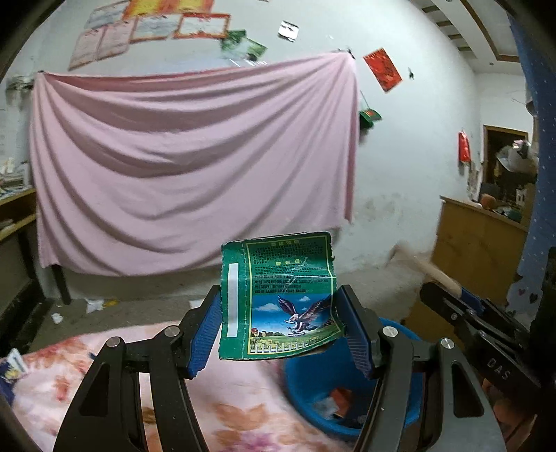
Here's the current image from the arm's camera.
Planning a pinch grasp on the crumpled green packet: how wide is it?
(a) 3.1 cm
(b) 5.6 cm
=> (b)
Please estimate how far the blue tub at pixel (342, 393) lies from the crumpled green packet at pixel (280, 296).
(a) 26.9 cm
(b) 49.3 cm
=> (b)
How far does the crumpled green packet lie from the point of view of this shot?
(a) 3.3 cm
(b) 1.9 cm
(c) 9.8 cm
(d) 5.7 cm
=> (c)
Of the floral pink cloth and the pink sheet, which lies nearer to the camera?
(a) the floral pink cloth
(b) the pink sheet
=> (a)
